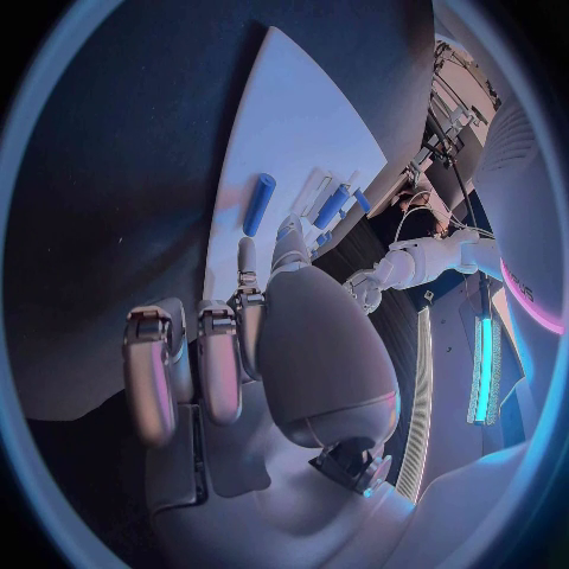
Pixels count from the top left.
<question>quick q: the spot at (200, 199) farther from cam than the spot at (408, 389)? Answer yes or no.</question>
<answer>No</answer>
<question>Is the distance from the camera to the spot at (404, 147) smaller than the distance from the camera to the spot at (140, 250)? Answer yes or no.</question>
<answer>No</answer>
<question>Which one is deeper in the image, the spot at (186, 167) or the spot at (218, 280)?</question>
<answer>The spot at (218, 280)</answer>
<question>So is the spot at (332, 128) further from the camera than 7 centimetres, would you say? Answer yes or no.</question>
<answer>Yes</answer>
